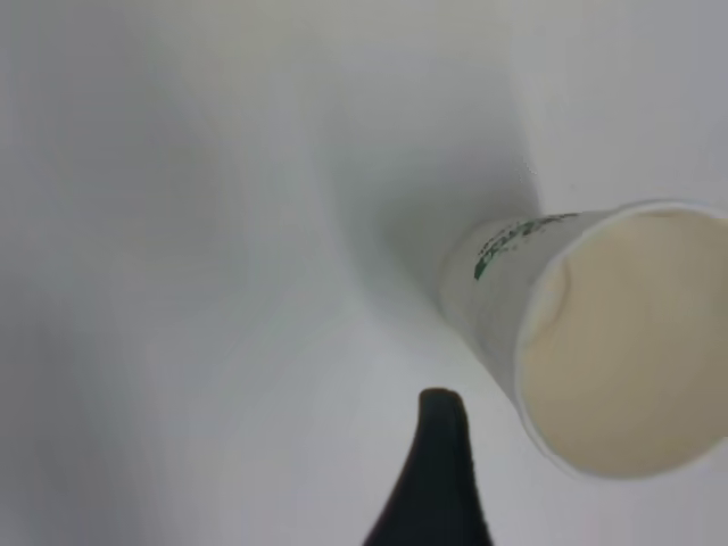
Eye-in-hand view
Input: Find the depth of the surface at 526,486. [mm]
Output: 351 mm.
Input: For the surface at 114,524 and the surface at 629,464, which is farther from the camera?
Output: The surface at 114,524.
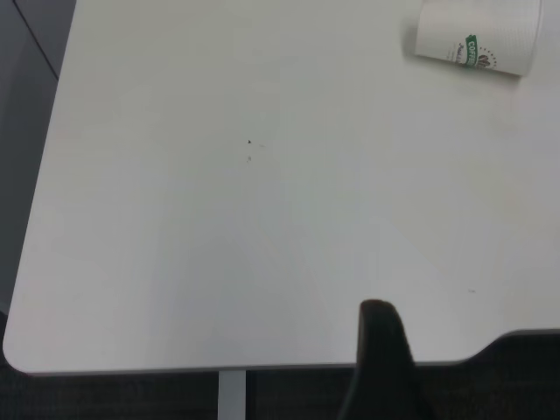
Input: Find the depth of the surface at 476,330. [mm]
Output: 469 mm.
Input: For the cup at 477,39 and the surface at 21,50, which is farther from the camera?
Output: The surface at 21,50.
